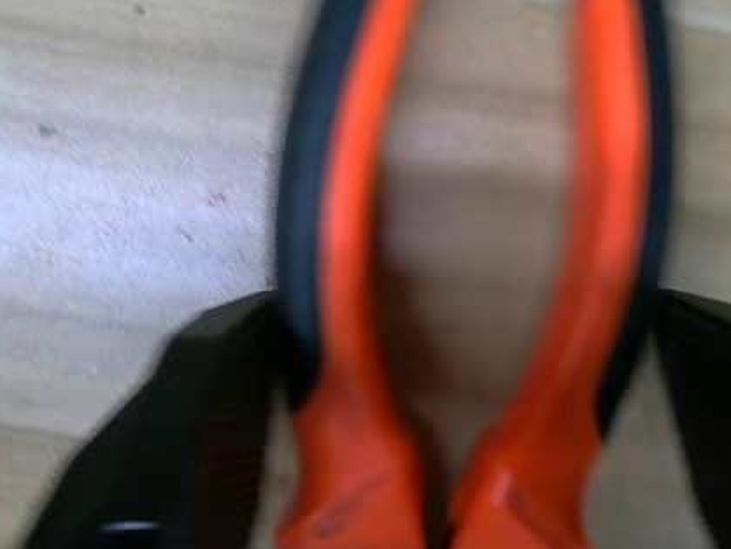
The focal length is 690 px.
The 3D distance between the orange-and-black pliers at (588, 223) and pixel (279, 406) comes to five centimetres.
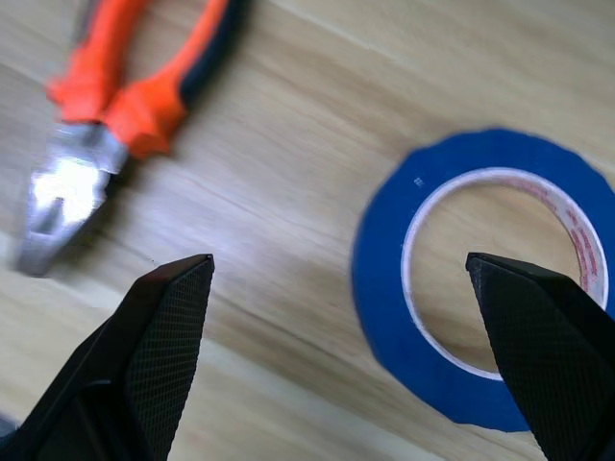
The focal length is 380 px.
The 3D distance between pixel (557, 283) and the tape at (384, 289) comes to eight centimetres.
